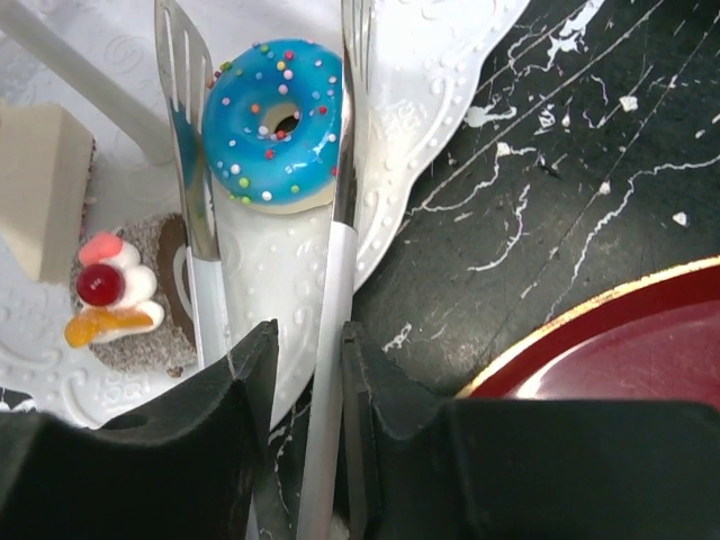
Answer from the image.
What's the distance to pixel (689,273) from the camera position (centimetres)? Answer: 15.0
What's the distance to pixel (111,399) from the camera position (centimetres)? Answer: 18.9
What's the distance to pixel (389,406) from the camera position (centimetres)? Answer: 8.1
